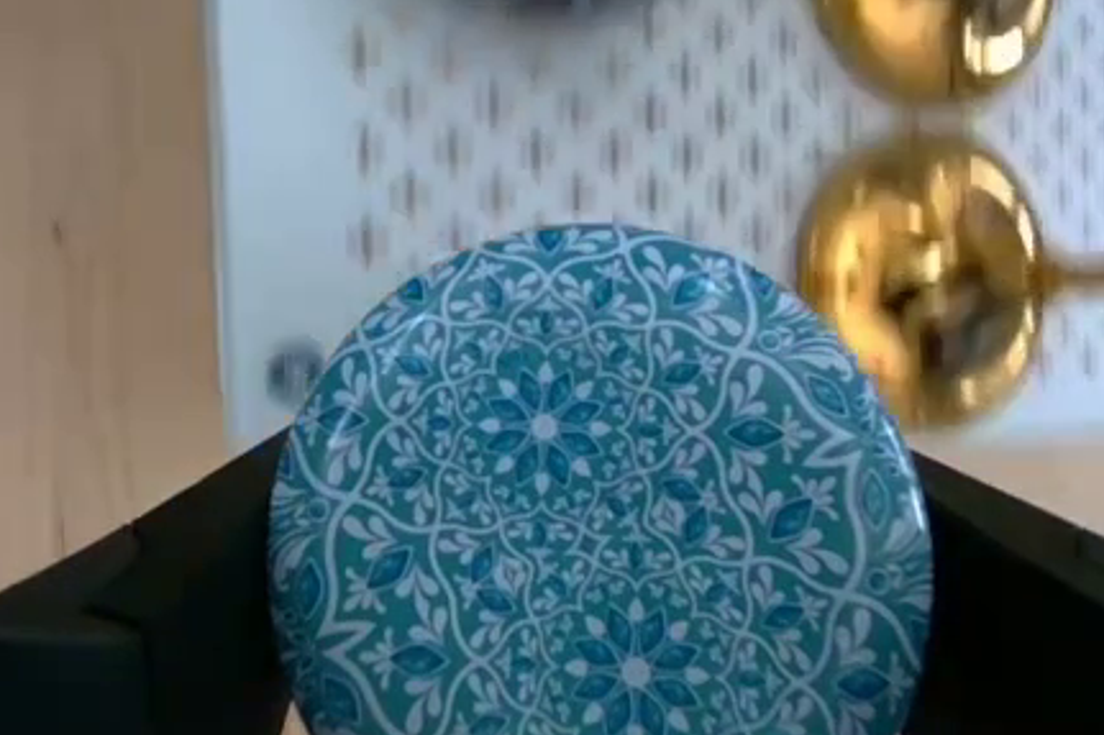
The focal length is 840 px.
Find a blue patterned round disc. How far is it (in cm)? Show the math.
Location: (603, 541)
Edge pixels: (272, 505), (920, 502)
Size in the image = √((920 - 272)² + (505 - 502)²) = 648 px
Actual size ≈ 5.8 cm
Distance from the camera = focal length · actual size / size in the image = 840 · 5.8 / 648 = 7.5 cm
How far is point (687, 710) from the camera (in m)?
0.071
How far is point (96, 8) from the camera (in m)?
0.260
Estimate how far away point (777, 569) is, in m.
0.072
